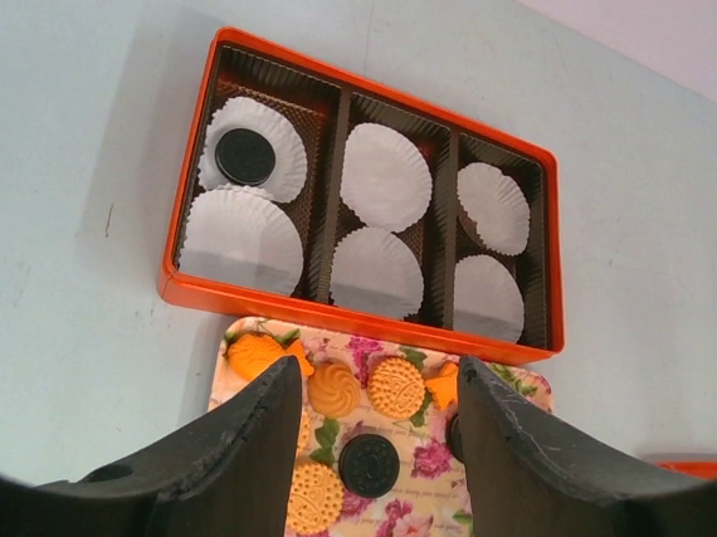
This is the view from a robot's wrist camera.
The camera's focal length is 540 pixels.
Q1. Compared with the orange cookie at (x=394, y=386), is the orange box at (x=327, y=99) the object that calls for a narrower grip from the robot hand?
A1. no

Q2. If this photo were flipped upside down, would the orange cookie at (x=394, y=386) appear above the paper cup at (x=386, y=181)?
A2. yes

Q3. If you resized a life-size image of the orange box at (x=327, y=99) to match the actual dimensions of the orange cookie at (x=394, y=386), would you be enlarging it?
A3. no

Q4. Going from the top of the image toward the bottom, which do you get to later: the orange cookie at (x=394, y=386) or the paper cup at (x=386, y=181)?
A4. the orange cookie

